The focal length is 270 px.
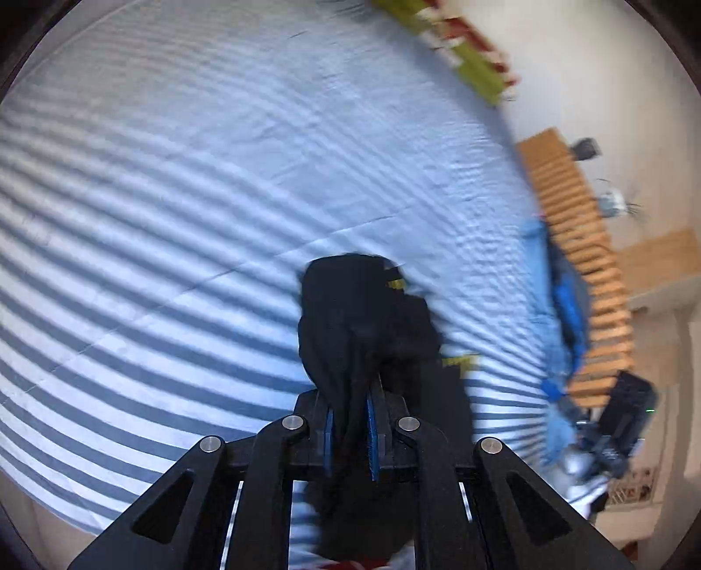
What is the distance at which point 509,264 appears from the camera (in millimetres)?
529

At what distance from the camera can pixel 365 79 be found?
0.404 metres

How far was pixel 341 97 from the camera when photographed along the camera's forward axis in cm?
34.3

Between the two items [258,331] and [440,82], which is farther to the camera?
[440,82]

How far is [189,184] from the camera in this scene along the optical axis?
19.2cm

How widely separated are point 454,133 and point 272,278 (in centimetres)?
64.5

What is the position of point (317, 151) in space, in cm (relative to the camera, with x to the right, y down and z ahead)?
(-3.9, -17.5, 28.5)

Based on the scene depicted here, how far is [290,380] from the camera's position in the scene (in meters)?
0.210

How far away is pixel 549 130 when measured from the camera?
40.23 inches

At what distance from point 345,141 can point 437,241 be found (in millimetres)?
194

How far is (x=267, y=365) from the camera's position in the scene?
20.2 cm

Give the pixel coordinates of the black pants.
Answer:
(363, 316)

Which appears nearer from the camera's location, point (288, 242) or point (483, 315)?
point (288, 242)

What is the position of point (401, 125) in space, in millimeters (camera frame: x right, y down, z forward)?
(95, -324, 420)

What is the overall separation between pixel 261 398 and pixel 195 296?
9.4cm

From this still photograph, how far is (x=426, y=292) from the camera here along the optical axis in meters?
0.330

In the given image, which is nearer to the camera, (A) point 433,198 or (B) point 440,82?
(A) point 433,198

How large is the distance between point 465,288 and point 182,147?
412mm
